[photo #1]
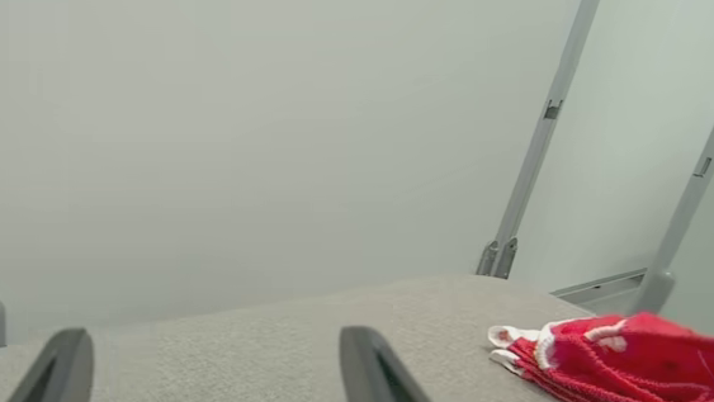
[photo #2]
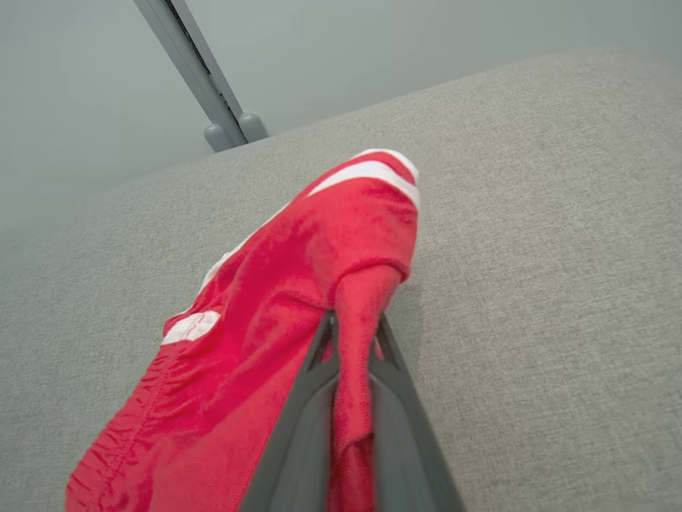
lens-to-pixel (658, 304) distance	158 millimeters
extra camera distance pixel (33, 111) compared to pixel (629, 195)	412 millimeters
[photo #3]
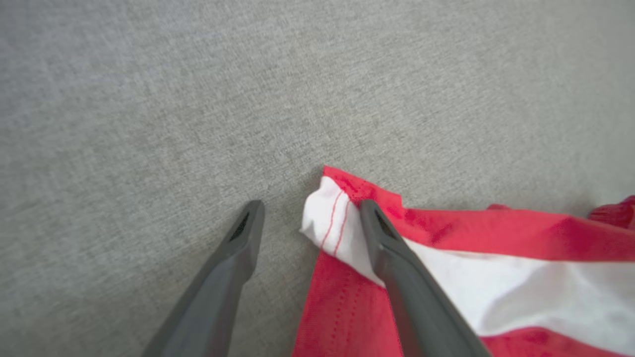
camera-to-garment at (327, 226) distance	93 millimeters
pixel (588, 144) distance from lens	198 millimeters
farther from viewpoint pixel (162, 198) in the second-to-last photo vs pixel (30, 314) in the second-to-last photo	pixel (162, 198) in the second-to-last photo
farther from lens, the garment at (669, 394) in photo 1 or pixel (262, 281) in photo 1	pixel (262, 281) in photo 1
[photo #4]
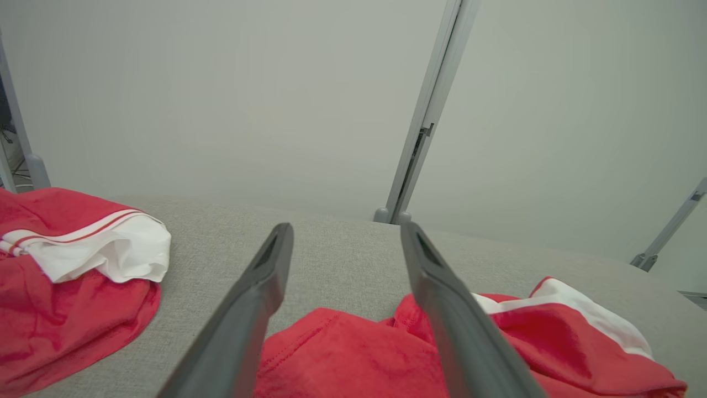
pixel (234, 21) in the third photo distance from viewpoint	93 millimeters
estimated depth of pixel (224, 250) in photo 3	76 millimeters
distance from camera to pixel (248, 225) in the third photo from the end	265 millimeters
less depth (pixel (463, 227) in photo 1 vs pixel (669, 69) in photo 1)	pixel (463, 227) in photo 1
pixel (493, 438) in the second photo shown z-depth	142 millimeters
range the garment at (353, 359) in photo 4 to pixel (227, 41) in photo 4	675 millimeters
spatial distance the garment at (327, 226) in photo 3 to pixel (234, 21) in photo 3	87 millimeters
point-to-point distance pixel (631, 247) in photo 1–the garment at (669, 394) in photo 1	1519 millimeters
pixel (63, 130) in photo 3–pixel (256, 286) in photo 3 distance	77 millimeters
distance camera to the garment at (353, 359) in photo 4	203 millimeters
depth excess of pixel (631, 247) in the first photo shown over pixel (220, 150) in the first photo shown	1052 millimeters
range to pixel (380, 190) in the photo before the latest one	106 millimeters
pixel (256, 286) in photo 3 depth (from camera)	85 millimeters
